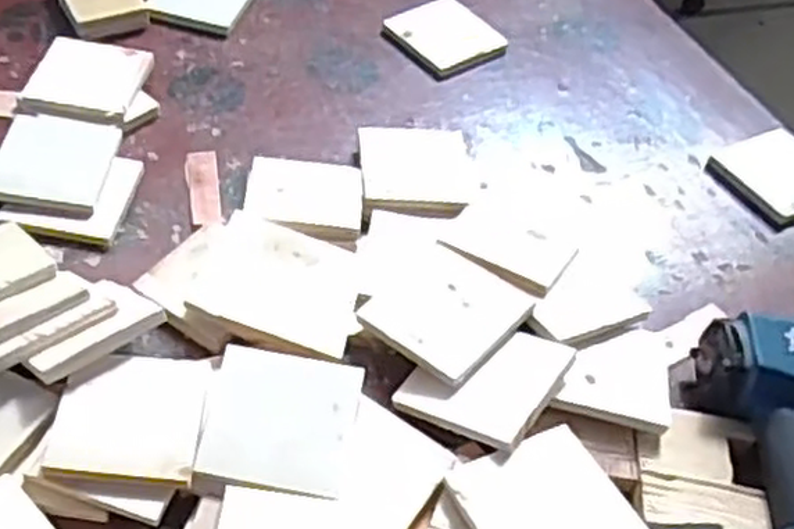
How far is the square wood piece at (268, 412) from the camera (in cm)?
58.5
